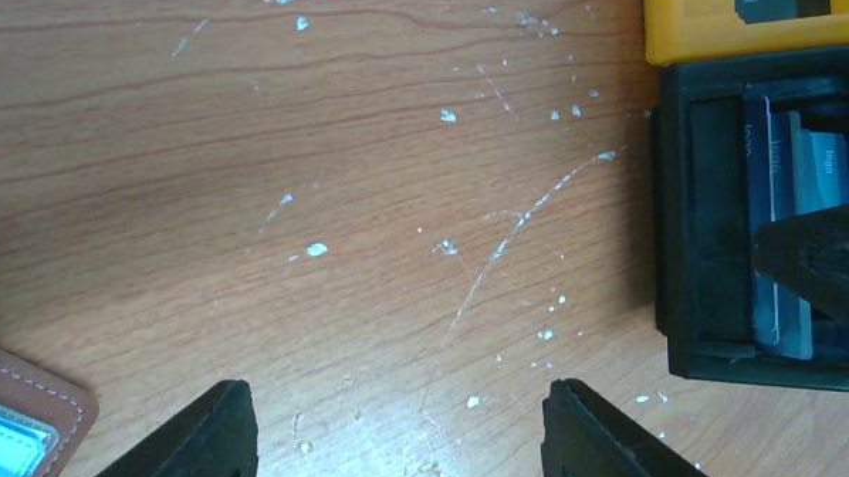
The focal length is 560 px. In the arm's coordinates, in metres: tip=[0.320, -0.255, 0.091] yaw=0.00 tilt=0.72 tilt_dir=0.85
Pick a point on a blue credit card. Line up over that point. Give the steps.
Blue credit card: at (756, 104)
Spot straight below the gripper: (264, 351)
Error right in the image ≈ 0.165 m
Error up in the image ≈ 0.082 m
Image right, in the arm's axes = (cos(yaw), sin(yaw)) = (cos(0.00), sin(0.00)) = (1.000, 0.000)
Image up, in the arm's axes = (-sin(yaw), cos(yaw)) = (0.000, 1.000)
Move = error right × image right + error up × image up = 0.165 × (1.000, 0.000) + 0.082 × (0.000, 1.000) = (0.165, 0.082) m
Target = tip + move = (0.320, -0.255) + (0.165, 0.082) = (0.485, -0.173) m
Distance to move = √(0.165² + 0.082²) = 0.184 m
Lined up before the move (within 0.02 m)? 0.184 ≥ 0.02, so no
